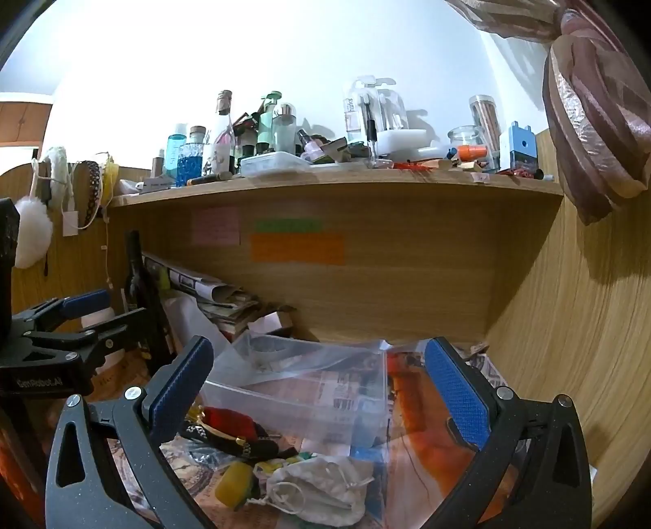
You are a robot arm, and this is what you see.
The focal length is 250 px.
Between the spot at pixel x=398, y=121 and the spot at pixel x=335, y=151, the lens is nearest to the spot at pixel x=335, y=151.
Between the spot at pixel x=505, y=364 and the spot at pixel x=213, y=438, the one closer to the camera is the spot at pixel x=213, y=438.
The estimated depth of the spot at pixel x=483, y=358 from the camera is 42.2 cm.
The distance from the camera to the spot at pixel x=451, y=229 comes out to 43.0 cm.
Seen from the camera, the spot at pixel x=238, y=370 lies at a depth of 40.2 cm.
